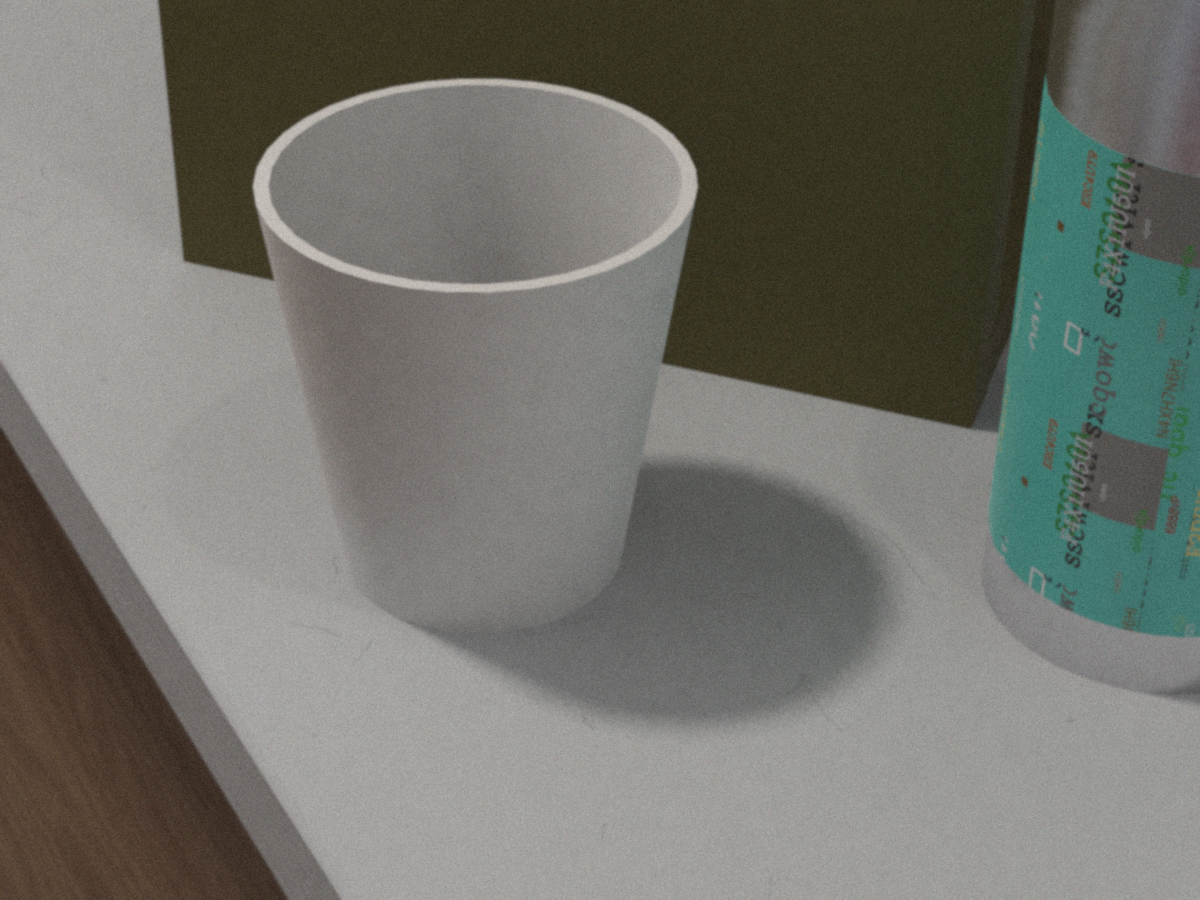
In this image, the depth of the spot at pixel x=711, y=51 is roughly 0.54 m.
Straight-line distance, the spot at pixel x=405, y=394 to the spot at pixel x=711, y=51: 0.13 m.
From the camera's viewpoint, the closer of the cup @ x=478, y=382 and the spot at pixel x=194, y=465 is the cup @ x=478, y=382.
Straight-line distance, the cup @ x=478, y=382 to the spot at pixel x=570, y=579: 0.06 m.
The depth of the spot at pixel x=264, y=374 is 0.58 m.
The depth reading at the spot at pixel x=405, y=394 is 0.46 m.
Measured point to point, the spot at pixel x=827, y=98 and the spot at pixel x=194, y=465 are 0.17 m apart.
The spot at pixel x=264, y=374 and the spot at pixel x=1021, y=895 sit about 0.23 m from each other.
